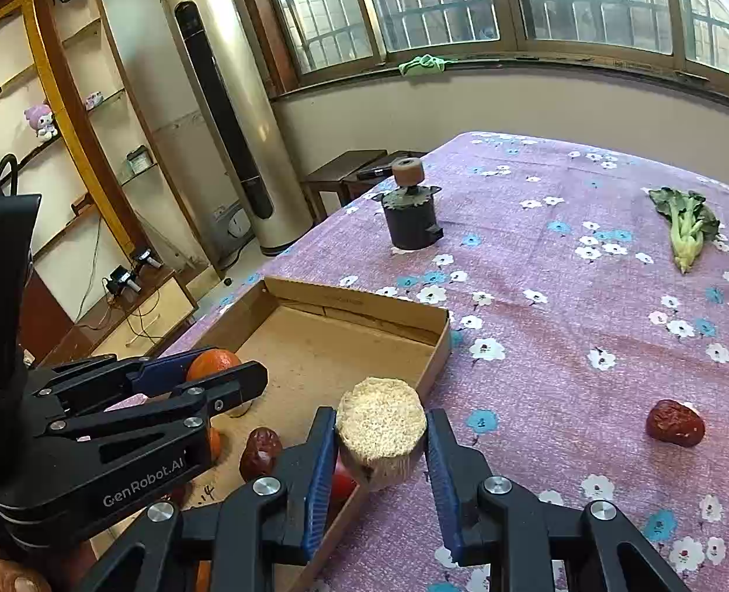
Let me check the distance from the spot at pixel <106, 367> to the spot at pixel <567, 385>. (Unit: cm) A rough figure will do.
It comes to 28 centimeters.
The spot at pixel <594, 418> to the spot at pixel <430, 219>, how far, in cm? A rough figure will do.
Roughly 26 centimeters in a straight line.
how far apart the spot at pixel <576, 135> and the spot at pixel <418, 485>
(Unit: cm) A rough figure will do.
About 126 centimeters apart.
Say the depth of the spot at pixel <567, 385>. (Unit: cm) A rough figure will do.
Maybe 22 centimeters.
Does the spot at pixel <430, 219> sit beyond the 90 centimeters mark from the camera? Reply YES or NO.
NO
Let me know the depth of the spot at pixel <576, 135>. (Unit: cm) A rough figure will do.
That's 100 centimeters.
